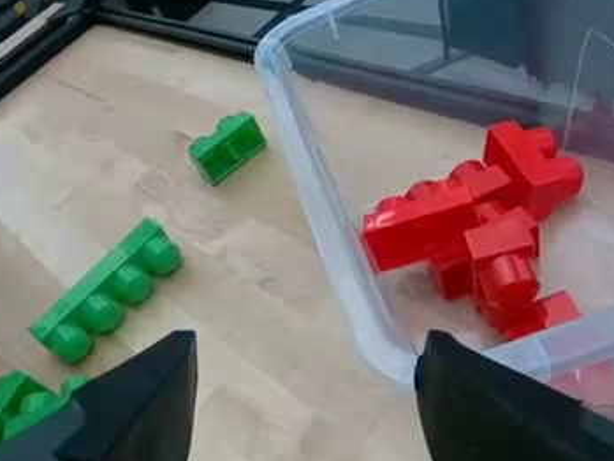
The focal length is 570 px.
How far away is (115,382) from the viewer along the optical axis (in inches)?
2.96

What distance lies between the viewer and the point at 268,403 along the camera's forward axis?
0.349 m

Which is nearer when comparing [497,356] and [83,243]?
[497,356]

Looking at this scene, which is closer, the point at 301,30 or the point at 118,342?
the point at 301,30

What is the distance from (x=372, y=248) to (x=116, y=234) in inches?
10.47

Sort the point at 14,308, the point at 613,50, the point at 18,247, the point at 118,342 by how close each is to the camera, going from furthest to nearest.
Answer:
the point at 18,247 → the point at 14,308 → the point at 118,342 → the point at 613,50

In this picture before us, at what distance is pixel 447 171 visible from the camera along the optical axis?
0.432 metres

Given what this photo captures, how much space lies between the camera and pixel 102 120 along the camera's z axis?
0.640m

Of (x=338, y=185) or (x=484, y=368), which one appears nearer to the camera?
(x=484, y=368)

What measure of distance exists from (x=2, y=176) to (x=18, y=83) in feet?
0.718

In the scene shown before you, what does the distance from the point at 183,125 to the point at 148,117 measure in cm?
6.0

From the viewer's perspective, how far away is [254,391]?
1.174ft

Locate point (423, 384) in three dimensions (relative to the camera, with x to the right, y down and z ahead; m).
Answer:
(0.020, 0.028, 0.103)

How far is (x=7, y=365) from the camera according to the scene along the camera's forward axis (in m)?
0.435

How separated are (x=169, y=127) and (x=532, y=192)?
37.4cm

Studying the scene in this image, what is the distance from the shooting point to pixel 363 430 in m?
0.322

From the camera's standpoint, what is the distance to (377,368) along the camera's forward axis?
178 mm

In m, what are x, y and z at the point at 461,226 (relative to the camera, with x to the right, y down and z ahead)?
(0.085, -0.002, 0.325)

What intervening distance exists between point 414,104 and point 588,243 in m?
0.190

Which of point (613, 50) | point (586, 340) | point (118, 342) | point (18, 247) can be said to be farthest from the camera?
point (18, 247)

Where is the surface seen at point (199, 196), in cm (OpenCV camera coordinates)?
(-9.7, -3.0, 50.2)

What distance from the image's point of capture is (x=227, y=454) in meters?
0.334

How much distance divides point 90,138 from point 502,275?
0.492 metres
